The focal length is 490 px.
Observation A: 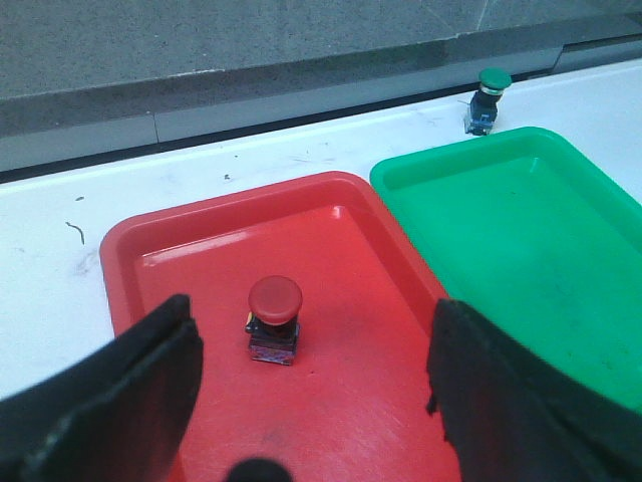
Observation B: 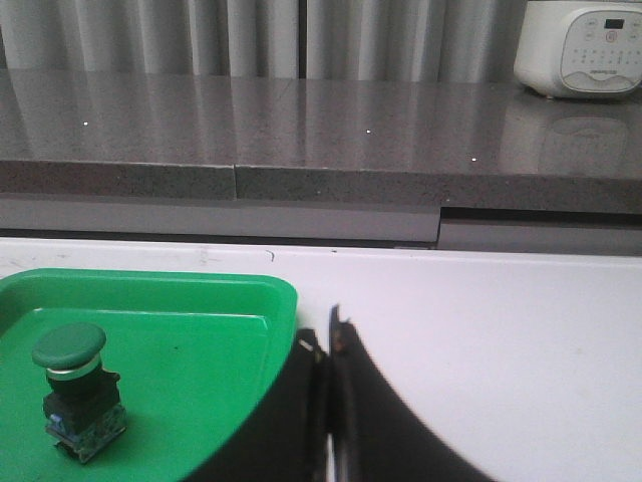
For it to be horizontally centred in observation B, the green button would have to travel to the right.
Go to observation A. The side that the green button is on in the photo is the right.
